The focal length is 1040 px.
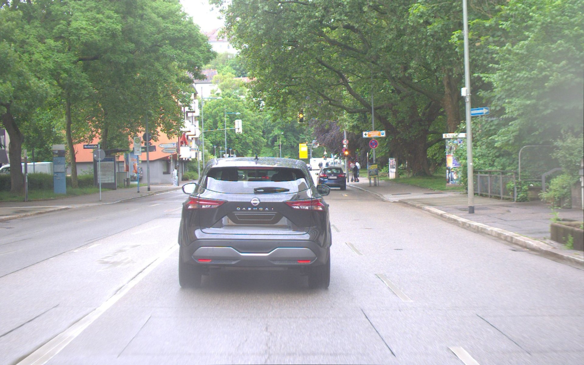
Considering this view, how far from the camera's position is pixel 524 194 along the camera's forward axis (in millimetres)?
33441

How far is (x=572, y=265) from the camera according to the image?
51.9ft

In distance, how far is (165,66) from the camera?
188 feet

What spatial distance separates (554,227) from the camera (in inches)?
870

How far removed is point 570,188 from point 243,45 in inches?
1986

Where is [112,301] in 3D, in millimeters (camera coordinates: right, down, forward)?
(-1954, 1342, 11477)

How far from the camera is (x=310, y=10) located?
55901mm

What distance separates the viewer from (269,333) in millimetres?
9256

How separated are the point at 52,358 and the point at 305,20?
50.0 metres

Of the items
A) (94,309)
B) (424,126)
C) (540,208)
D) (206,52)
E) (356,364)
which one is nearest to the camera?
(356,364)

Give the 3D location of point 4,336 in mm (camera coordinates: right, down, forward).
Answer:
(-2486, 1361, 9074)

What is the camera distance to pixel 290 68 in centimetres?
6742

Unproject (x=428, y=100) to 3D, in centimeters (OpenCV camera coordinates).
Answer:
(895, -502, 6732)

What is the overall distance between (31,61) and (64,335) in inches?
1293

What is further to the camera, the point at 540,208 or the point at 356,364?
the point at 540,208

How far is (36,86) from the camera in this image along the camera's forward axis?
42385mm

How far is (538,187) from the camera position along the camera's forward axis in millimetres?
33106

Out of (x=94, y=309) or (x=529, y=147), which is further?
(x=529, y=147)

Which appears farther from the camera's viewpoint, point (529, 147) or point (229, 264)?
point (529, 147)

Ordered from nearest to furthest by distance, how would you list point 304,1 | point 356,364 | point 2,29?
point 356,364
point 2,29
point 304,1

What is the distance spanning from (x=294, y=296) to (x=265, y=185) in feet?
4.20

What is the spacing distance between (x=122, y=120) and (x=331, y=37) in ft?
54.7

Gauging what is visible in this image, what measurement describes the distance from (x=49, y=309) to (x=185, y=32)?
129 ft
